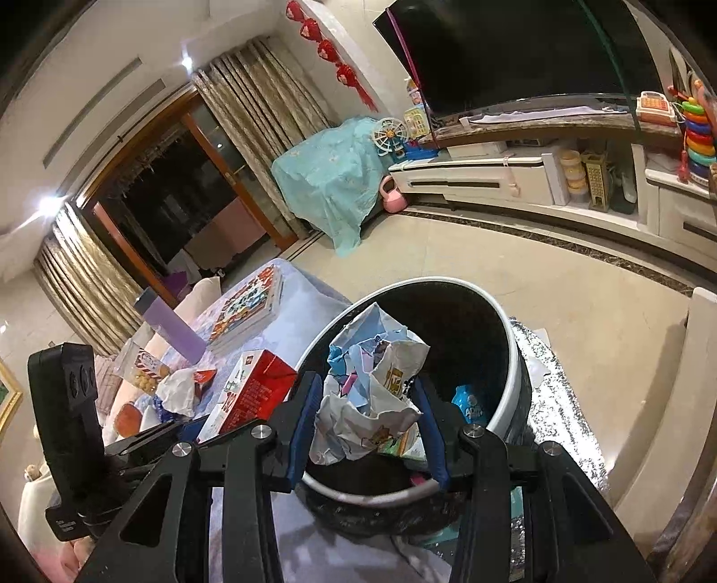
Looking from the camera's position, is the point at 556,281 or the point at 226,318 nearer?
the point at 226,318

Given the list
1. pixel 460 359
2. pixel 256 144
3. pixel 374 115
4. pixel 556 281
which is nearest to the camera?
pixel 460 359

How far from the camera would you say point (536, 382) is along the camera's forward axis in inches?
15.65

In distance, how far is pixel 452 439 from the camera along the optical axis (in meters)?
0.074

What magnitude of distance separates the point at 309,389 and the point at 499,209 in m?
1.369

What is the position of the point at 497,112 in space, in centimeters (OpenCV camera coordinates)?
(57.7, -84.6, 87.1)

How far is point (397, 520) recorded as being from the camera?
120mm

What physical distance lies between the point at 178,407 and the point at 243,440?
0.376 m

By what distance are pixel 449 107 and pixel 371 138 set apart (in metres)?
0.683

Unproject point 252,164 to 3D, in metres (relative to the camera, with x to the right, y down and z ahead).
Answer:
(-1.046, -1.330, 2.168)

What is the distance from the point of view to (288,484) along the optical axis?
63mm

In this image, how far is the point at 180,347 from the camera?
1.628 ft

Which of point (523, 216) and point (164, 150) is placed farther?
point (164, 150)

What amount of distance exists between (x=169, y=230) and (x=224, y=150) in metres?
1.463

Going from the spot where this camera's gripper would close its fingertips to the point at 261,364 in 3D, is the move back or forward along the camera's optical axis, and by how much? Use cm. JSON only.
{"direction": "forward", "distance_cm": 4.3}

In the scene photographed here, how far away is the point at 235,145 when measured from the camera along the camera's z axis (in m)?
2.041

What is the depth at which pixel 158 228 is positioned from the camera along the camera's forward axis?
2789mm

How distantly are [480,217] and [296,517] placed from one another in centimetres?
141.2

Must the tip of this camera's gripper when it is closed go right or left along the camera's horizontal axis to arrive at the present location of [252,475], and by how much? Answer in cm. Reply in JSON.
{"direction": "left", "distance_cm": 3.0}

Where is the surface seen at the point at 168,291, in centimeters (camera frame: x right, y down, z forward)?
(-210.5, -17.8, 241.4)

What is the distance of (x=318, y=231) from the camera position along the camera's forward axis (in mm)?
2545

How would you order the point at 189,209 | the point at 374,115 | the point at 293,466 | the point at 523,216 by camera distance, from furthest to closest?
the point at 189,209
the point at 374,115
the point at 523,216
the point at 293,466

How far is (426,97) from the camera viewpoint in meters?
1.067

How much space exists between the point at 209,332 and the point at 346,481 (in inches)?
22.60

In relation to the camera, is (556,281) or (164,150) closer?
(556,281)

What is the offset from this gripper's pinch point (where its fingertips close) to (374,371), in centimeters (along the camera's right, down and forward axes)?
(0.3, -1.1, -2.2)

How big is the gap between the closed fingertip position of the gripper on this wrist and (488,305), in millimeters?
115
